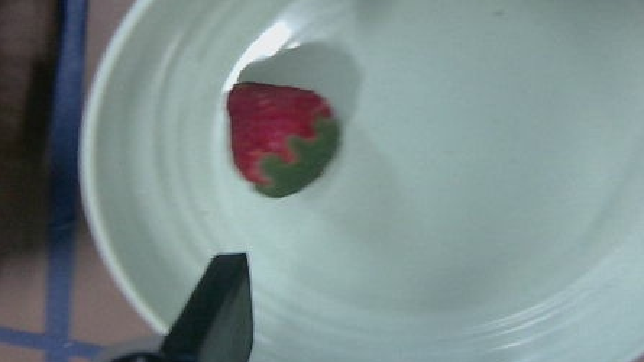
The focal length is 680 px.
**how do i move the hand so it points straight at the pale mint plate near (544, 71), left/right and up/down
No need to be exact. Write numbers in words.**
Right: three centimetres, then up: four centimetres.

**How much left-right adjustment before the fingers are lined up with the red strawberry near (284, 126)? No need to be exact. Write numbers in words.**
Left: four centimetres.

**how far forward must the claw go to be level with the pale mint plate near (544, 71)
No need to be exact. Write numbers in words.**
Five centimetres.

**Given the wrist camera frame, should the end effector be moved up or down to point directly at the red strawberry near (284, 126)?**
Up.

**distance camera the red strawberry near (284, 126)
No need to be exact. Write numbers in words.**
Eighteen centimetres.

